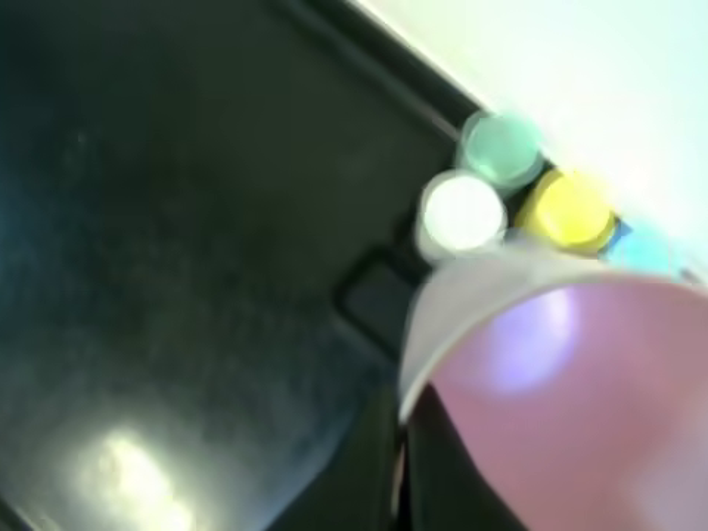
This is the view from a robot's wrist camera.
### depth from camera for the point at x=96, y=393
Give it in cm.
approx. 43.0 cm

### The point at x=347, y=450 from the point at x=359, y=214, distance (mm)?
approx. 442 mm

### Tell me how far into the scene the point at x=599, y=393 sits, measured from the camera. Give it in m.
approx. 0.139 m

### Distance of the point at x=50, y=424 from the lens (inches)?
approx. 16.5 in

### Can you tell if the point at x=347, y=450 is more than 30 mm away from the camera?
yes

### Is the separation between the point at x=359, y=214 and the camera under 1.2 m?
yes

